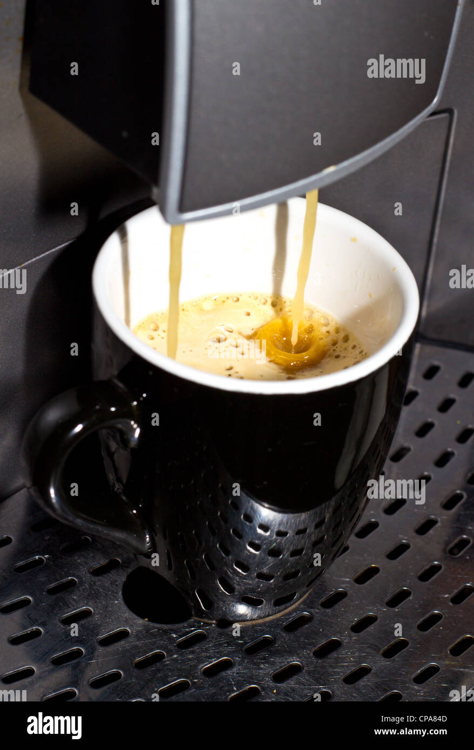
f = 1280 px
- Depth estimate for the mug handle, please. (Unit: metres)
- The depth of the mug handle is 0.308 meters.
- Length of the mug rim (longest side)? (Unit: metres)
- In real life, the mug rim is about 0.074 meters long.
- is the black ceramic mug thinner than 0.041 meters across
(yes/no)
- no
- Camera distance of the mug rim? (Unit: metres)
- From where the picture was taken, the mug rim is about 0.304 meters away.
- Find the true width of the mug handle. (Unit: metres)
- The mug handle is roughly 0.027 meters across.
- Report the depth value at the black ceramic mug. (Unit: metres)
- From the viewpoint of this photo, the black ceramic mug is 0.312 meters away.
